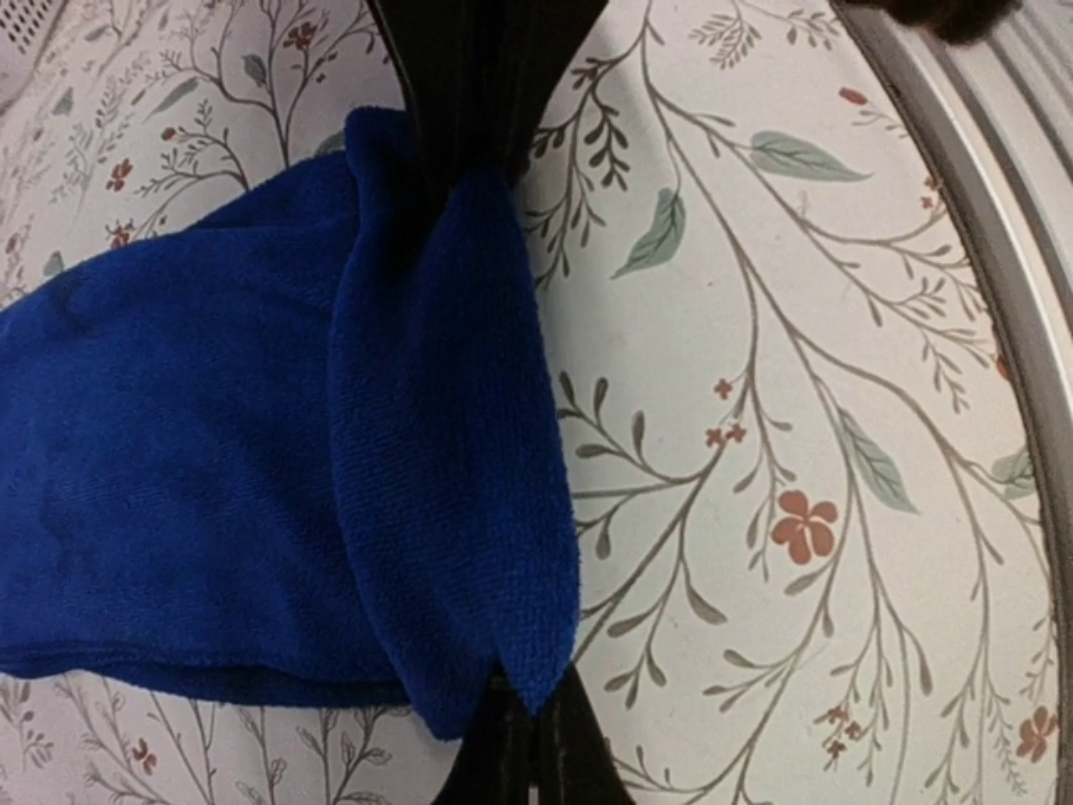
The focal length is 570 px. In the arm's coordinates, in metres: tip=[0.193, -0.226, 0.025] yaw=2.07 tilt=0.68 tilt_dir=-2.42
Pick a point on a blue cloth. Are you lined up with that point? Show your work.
Blue cloth: pixel (285, 473)
Spot straight below the gripper: (554, 653)
Gap right in the picture ≈ -0.065 m
Gap up in the picture ≈ 0.040 m
Picture right, in the arm's axes = (cos(yaw), sin(yaw)) = (cos(2.07), sin(2.07)) = (-0.479, 0.878)
Picture up, in the arm's axes = (-sin(yaw), cos(yaw)) = (-0.878, -0.479)
Move = gap right · picture right + gap up · picture up = -0.065 · (-0.479, 0.878) + 0.040 · (-0.878, -0.479) = (-0.004, -0.076) m
New position = tip + move = (0.193, -0.226) + (-0.004, -0.076) = (0.189, -0.302) m
Length of the move = √((-0.004)² + (-0.076)²) = 0.076 m
Lined up (within 0.02 m)? 0.076 ≥ 0.02, so no
